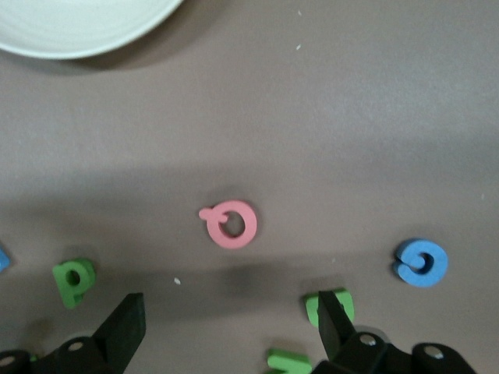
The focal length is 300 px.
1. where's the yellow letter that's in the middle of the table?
The letter in the middle of the table is pink, not yellow.
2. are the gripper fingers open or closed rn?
open
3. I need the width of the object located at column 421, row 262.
0.033 m
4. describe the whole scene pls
A plain grey-brown surface has several small colored letter-like pieces scattered on it, in pink, green and blue. Part of a pale round dish shows at the top left, and two black gripper fingers reach in from the bottom. A few tiny white specks are also on the surface.
